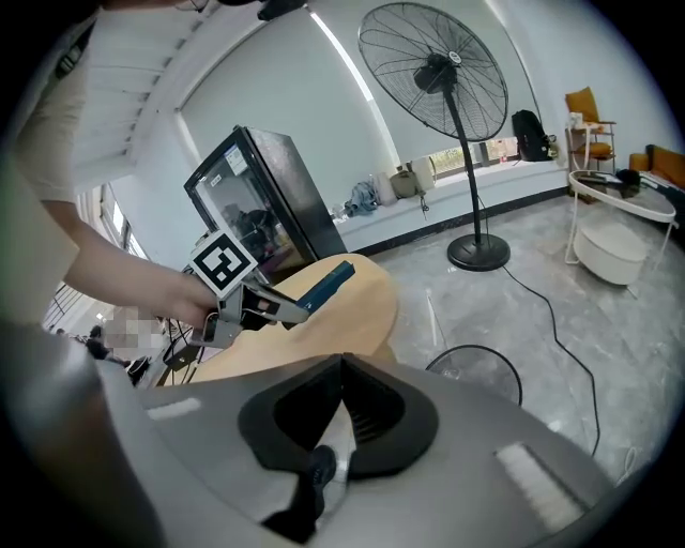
shallower of the blue box at column 326, row 282 and the surface at column 317, row 236 = the blue box at column 326, row 282
the surface at column 231, row 180/the surface at column 423, row 142 farther from lens = the surface at column 423, row 142
the surface at column 330, row 347 depth (from camera) = 29.2 cm
the surface at column 426, row 210 camera distance = 113.1 cm
